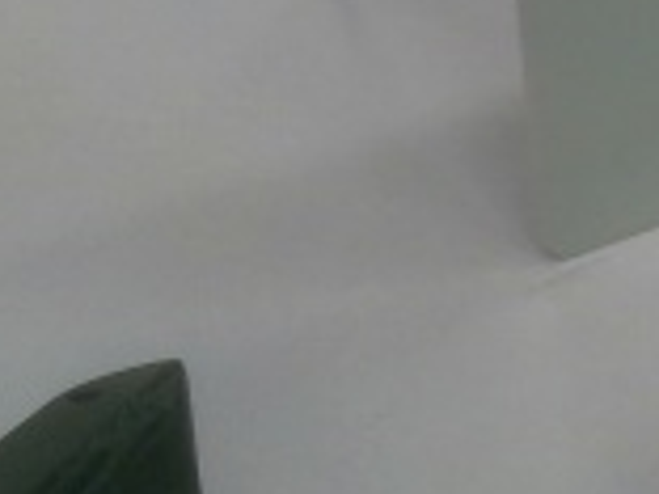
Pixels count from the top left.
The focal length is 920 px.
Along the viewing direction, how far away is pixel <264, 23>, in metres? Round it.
0.26 m.
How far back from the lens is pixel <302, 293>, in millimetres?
192 mm.
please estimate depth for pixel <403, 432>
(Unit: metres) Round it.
0.17 m.
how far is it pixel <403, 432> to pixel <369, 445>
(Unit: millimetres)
7 mm.
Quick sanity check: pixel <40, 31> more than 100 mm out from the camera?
Yes.
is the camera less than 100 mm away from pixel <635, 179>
No.
